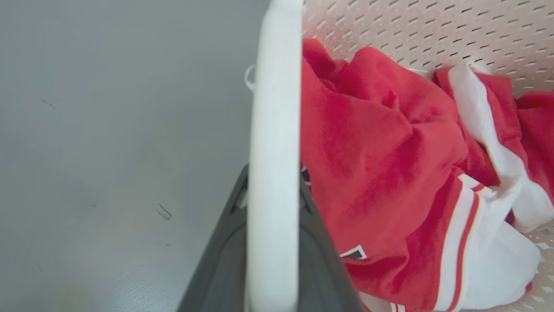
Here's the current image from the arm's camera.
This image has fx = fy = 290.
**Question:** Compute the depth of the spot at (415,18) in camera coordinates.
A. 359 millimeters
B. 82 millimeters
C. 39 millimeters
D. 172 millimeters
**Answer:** D

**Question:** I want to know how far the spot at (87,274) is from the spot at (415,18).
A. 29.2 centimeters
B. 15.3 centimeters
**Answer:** A

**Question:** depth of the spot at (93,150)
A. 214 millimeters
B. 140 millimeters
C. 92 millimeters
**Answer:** A

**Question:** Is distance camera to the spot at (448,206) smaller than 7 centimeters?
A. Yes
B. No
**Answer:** B

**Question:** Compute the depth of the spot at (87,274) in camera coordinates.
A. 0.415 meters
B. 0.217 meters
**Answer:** B

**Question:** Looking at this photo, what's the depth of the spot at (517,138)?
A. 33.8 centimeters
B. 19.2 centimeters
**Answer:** B

